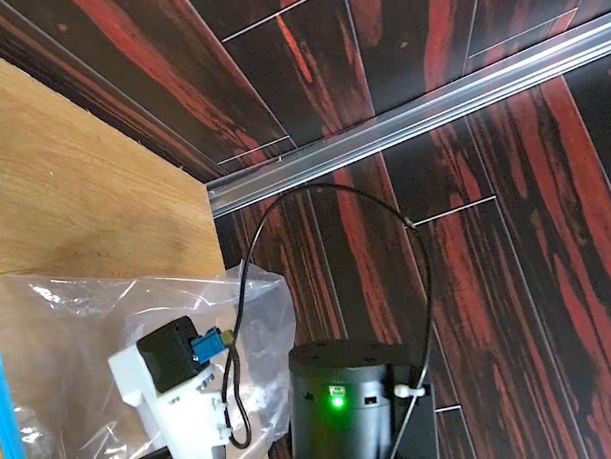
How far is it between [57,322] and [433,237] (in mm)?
471

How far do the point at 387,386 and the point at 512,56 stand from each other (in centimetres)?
50.7

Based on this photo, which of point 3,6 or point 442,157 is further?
point 442,157

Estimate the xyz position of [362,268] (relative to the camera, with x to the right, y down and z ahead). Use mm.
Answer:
(72, 53, 626)

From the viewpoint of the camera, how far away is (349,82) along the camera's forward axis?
0.529 metres

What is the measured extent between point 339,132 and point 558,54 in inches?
9.91

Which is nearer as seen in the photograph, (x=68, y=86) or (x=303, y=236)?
(x=68, y=86)

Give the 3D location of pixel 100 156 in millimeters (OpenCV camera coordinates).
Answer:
(-204, -68, 419)

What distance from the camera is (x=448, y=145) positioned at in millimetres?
634

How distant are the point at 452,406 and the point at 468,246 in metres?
0.187

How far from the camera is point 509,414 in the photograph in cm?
55.9

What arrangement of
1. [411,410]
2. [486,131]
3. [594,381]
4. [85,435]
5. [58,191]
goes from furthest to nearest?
[486,131]
[594,381]
[58,191]
[85,435]
[411,410]

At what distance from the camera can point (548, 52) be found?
599 millimetres

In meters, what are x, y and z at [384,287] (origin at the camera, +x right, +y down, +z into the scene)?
(0.100, 0.076, 0.615)

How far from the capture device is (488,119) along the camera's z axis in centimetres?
63.0

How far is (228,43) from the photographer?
1.315ft

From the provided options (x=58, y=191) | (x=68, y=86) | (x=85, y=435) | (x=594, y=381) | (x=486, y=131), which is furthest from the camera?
(x=486, y=131)

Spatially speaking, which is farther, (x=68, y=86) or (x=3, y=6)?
(x=68, y=86)

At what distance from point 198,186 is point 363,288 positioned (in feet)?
0.888

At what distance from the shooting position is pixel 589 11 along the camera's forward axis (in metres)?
0.561

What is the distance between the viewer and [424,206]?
62.5cm

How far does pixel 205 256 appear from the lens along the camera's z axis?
23.41 inches

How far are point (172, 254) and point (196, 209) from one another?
11.9 cm
